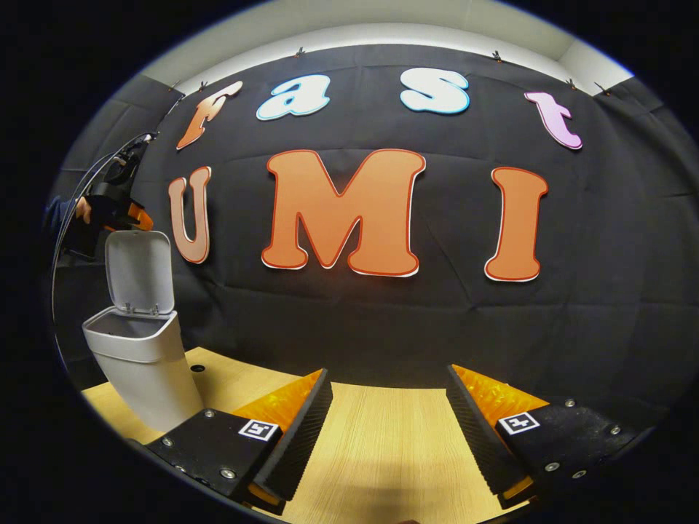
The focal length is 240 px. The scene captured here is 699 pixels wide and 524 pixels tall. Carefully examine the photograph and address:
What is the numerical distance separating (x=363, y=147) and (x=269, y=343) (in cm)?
61.3

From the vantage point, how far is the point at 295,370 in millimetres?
598

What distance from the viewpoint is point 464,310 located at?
0.458 m

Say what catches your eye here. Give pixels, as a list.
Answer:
- pale wooden desk [378, 451]
- white garbage bin [142, 364]

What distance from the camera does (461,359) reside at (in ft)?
1.585

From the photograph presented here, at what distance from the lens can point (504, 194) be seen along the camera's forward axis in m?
0.408

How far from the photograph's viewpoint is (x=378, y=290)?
48.6 cm

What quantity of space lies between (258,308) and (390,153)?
0.528 metres

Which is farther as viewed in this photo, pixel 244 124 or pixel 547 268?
pixel 244 124

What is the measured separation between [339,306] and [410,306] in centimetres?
15.6

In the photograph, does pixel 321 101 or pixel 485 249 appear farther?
pixel 321 101

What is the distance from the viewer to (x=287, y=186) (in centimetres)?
49.6

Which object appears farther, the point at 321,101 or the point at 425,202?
the point at 321,101

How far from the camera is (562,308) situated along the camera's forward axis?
1.318 feet

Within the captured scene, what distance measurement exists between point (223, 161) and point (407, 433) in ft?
2.971

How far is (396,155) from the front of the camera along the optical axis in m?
0.446

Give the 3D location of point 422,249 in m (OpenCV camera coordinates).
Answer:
(0.148, -0.028, 0.456)

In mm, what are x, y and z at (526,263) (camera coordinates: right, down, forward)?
(393, 0, 413)
